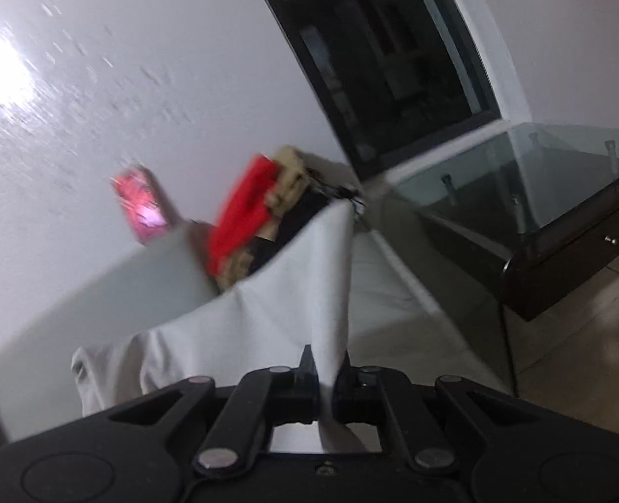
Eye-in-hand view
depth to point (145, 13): 63.6 centimeters
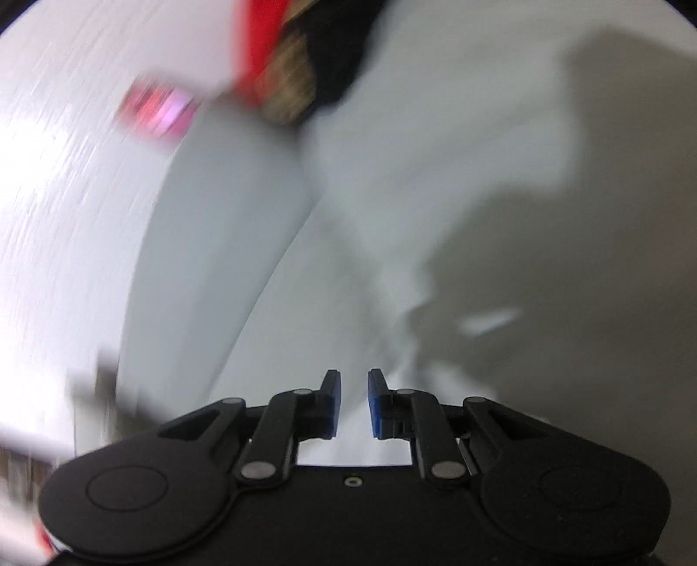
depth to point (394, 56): 20.8 centimeters
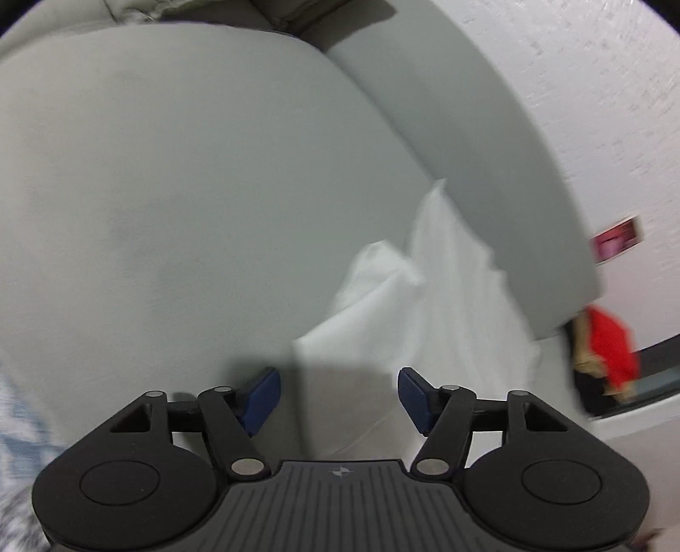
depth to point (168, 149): 17.2 centimeters
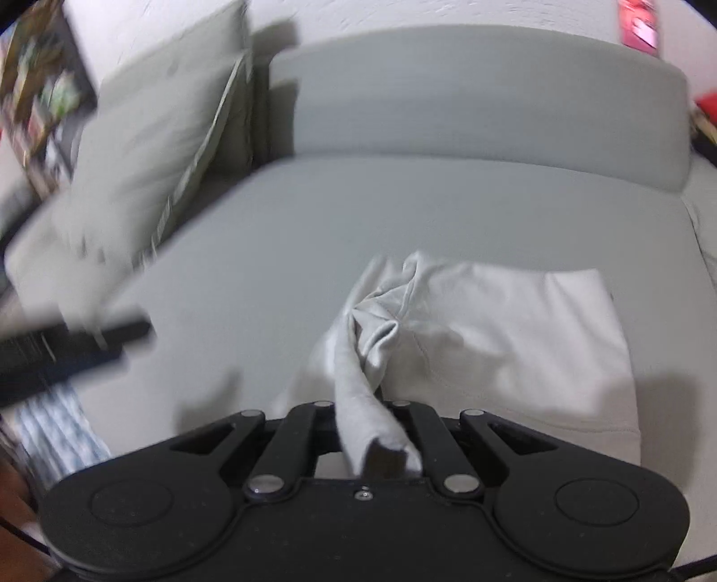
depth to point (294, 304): 31.5 centimeters
